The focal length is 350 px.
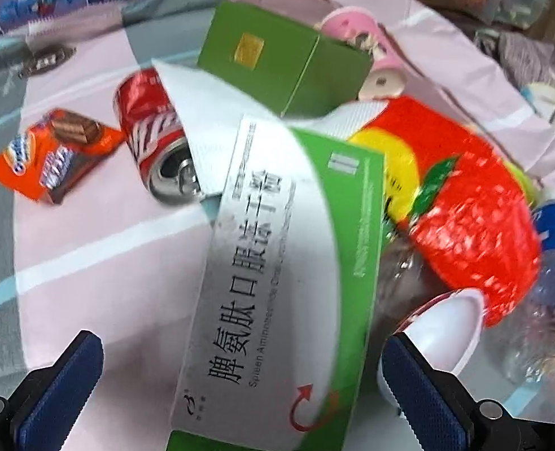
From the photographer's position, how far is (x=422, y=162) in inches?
7.15

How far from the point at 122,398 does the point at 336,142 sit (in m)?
0.16

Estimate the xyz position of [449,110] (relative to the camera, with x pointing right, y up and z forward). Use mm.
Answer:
(184, 122, 323)

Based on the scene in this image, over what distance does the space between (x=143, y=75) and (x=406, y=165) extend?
17.7cm

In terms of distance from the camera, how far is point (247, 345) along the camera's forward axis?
0.13 meters

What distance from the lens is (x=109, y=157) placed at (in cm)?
23.5

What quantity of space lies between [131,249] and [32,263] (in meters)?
0.07

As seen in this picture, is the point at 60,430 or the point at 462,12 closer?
the point at 60,430

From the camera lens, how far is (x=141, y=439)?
0.442ft

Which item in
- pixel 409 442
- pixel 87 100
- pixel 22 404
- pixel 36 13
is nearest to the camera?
pixel 22 404

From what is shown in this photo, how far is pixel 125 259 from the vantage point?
0.19 metres

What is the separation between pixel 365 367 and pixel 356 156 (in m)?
0.11

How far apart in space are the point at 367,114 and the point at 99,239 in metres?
0.19

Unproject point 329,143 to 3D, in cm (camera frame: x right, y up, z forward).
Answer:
(2.5, 3.8, 15.8)

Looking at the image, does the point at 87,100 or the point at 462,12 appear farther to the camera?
the point at 462,12

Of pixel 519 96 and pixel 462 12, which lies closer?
pixel 519 96

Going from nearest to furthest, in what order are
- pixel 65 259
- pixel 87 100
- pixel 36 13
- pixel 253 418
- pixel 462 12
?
1. pixel 253 418
2. pixel 65 259
3. pixel 87 100
4. pixel 36 13
5. pixel 462 12

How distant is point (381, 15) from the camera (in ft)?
1.35

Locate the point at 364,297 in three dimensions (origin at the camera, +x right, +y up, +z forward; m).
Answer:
(0.037, -0.029, 0.140)

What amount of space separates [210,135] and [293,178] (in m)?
0.06

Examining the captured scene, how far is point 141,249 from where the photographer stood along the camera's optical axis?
0.640 ft

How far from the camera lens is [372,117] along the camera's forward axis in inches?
8.18

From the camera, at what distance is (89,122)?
22.5cm
